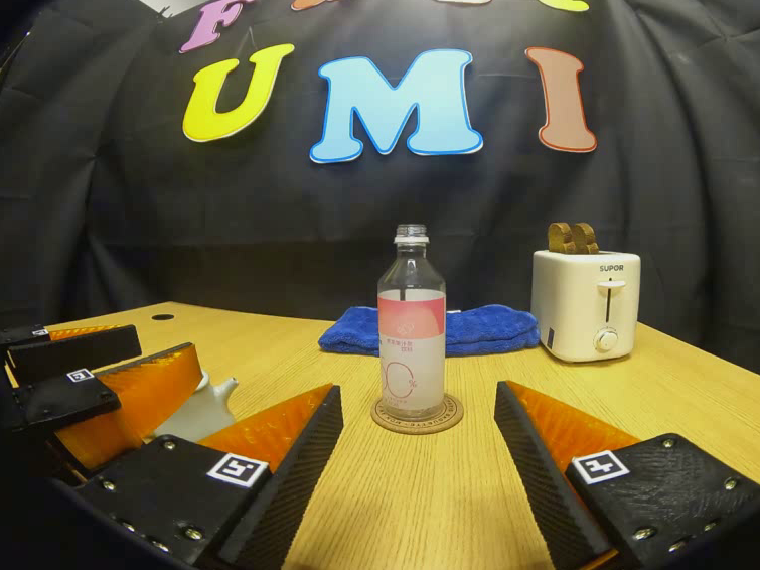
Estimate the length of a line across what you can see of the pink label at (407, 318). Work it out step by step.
True size ≈ 4.6 cm
Edges: (378, 318), (444, 318)
Size in pixels = 444 − 378 = 66 px
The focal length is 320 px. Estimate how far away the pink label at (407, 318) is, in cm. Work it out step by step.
Depth = focal length × true size / size in pixels = 320 × 4.6 / 66 = 22.3 cm
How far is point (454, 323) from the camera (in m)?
0.439
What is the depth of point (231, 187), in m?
0.590
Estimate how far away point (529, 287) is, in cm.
54.0
